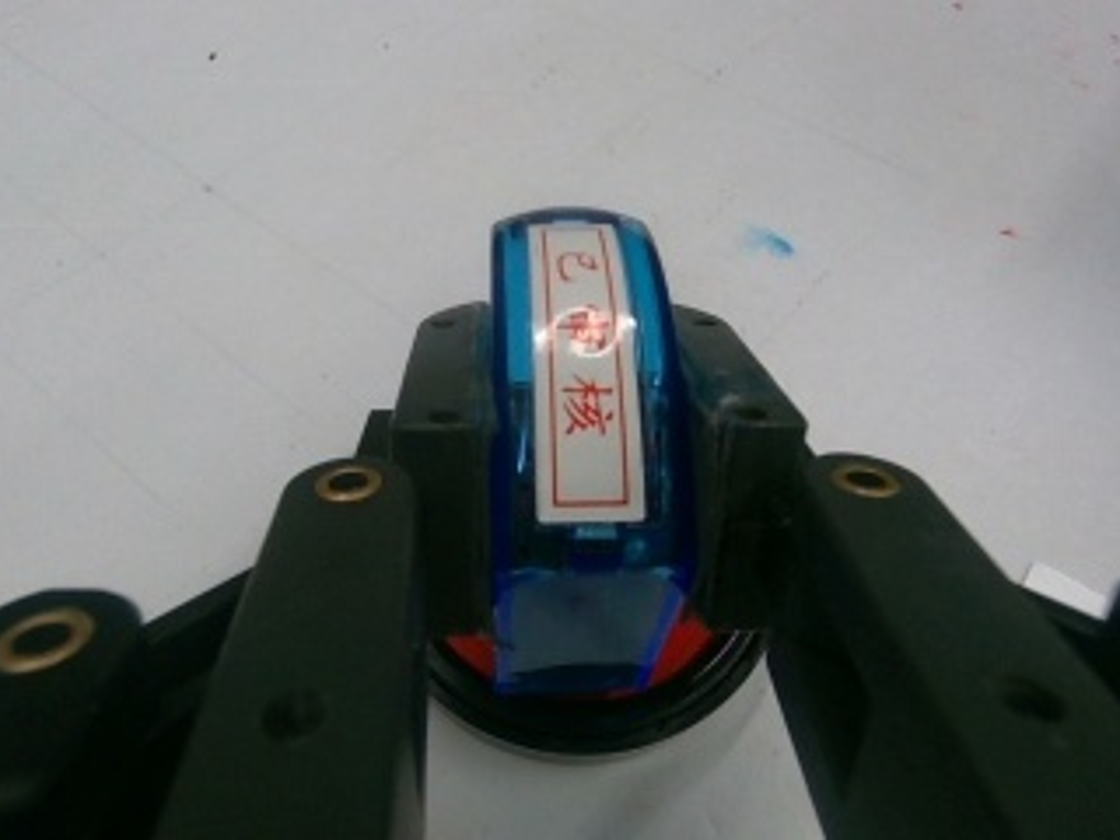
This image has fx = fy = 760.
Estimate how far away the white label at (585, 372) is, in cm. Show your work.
Physical span ≈ 1.2 cm
Edges: (533, 374), (634, 371)
Apparent span = √((634 - 533)² + (374 - 371)²) = 101 px
Depth = focal length × physical span / apparent span = 760 × 1.2 / 101 = 9.0 cm
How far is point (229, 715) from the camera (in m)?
0.05
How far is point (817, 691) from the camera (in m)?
0.07
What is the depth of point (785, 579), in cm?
8.3
